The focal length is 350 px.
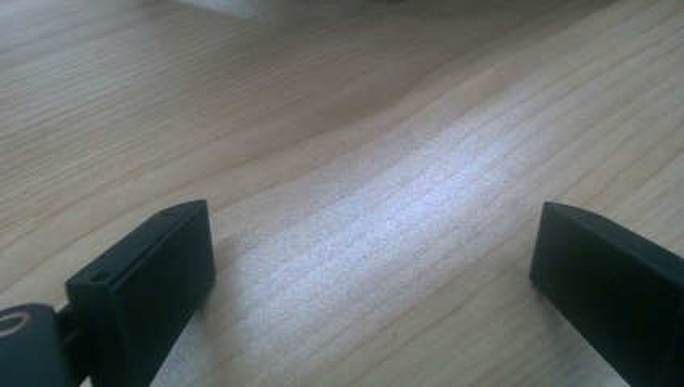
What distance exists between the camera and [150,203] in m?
0.135

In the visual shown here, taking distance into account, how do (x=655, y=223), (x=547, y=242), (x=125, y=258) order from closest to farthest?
(x=125, y=258)
(x=547, y=242)
(x=655, y=223)

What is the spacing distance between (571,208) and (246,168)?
119 millimetres

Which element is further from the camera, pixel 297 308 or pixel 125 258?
pixel 297 308

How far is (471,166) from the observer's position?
15.1 cm

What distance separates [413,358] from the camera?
0.374 ft

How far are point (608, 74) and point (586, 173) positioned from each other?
0.067m

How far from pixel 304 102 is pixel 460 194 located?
85 millimetres

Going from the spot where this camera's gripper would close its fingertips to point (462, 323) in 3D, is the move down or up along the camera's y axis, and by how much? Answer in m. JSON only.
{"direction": "down", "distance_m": 0.037}

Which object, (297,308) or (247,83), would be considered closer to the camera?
(297,308)

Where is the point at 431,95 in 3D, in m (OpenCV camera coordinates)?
(0.044, -0.048, 0.171)

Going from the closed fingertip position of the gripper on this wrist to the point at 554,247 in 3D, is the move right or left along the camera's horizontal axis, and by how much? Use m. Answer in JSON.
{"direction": "right", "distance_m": 0.047}

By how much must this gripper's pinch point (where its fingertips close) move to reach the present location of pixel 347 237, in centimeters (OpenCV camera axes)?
(-0.8, 1.0, 2.2)

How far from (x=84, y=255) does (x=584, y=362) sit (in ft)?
0.506

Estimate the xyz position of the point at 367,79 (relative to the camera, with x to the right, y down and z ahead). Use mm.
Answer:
(12, -58, 177)

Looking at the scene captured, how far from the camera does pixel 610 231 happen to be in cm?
8.0

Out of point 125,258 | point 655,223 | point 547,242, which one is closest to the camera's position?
point 125,258

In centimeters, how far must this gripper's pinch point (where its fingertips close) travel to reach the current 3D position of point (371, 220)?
2.6

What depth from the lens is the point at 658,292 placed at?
6.6cm

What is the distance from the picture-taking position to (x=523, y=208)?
0.141 m

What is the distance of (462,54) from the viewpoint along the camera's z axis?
7.29 inches

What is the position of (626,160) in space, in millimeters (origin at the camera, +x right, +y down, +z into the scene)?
(125, -15, 152)

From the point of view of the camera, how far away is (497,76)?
0.177m

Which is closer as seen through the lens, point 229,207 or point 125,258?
point 125,258

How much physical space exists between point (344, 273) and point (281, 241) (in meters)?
0.027

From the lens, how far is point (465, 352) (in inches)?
4.55

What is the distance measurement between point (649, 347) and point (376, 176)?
0.100m
